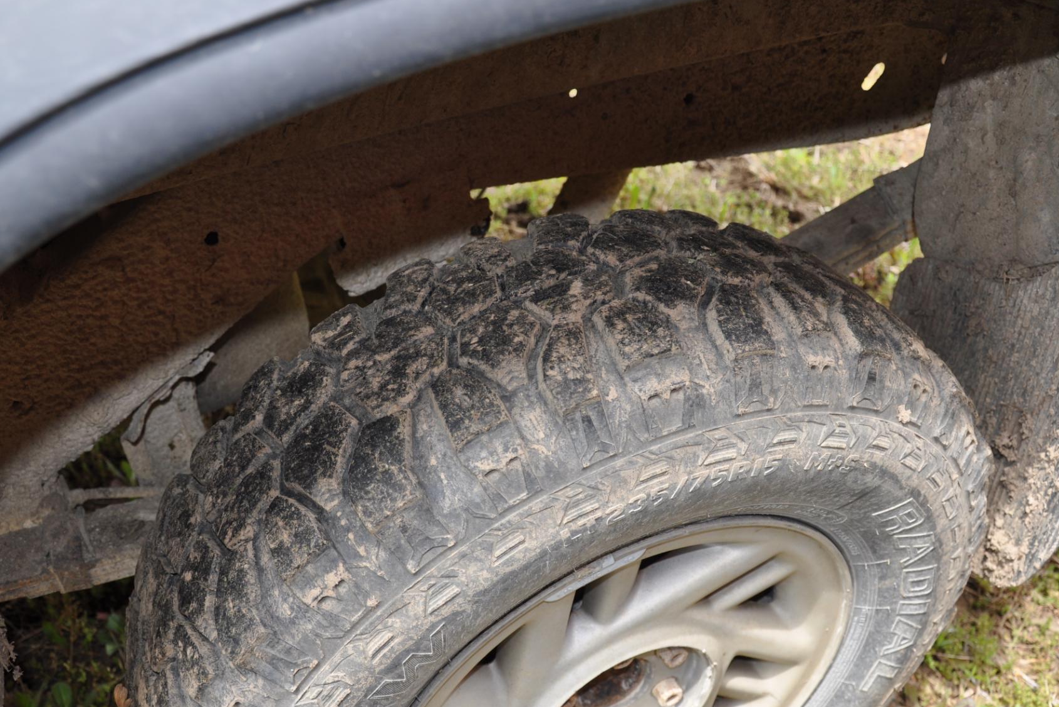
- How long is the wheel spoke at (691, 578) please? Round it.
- My estimate is 12 centimeters.
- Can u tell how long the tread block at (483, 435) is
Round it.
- Maybe 9 centimeters.
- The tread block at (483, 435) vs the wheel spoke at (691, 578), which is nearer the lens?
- Closer: the tread block
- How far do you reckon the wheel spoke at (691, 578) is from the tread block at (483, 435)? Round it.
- Somewhere around 23 centimeters.
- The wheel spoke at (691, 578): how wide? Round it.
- That'd be about 4 centimeters.
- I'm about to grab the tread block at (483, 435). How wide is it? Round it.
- The tread block at (483, 435): about 4 centimeters.
